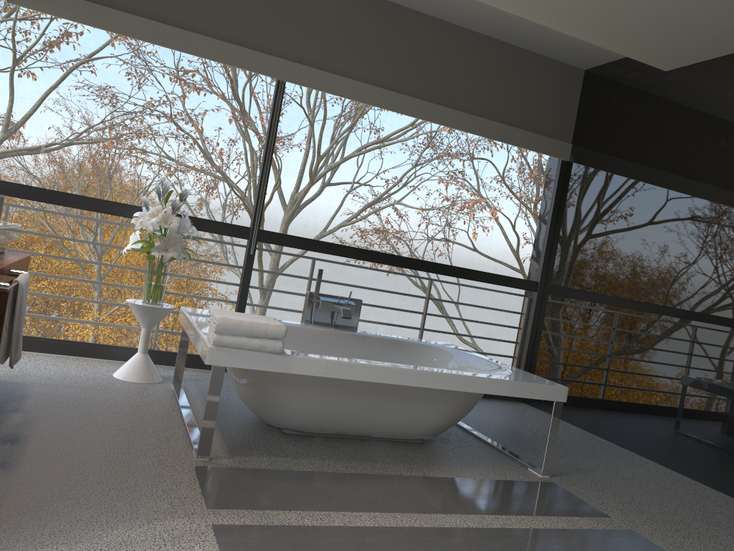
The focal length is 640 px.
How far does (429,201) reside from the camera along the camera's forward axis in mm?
7005

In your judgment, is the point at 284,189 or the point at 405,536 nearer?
the point at 405,536

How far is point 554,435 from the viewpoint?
136 inches

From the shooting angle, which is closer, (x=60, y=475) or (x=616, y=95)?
(x=60, y=475)

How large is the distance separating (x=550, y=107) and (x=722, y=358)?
259 cm

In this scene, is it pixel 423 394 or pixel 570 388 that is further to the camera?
pixel 570 388

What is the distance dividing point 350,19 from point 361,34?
13 centimetres

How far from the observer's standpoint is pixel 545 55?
17.9 ft

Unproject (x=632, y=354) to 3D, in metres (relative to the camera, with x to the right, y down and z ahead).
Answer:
(1.92, 0.62, 4.61)

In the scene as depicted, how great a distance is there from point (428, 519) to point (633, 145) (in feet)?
11.8

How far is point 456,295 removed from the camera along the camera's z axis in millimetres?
7195

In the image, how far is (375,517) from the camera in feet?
8.18

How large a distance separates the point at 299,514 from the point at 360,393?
95 centimetres

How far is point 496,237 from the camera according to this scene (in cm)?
754

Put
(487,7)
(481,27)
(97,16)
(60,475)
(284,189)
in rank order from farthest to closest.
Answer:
(284,189)
(481,27)
(487,7)
(97,16)
(60,475)

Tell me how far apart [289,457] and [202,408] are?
31.9 inches

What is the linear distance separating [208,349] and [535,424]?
298cm

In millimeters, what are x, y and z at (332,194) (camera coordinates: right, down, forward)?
(-360, -770, 6586)

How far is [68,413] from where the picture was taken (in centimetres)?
309

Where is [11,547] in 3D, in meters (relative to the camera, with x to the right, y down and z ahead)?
(-1.01, 0.79, 1.81)

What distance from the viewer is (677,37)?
13.6ft

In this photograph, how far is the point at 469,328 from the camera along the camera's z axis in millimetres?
7272

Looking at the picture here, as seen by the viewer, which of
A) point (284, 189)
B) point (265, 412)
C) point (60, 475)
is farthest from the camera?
point (284, 189)
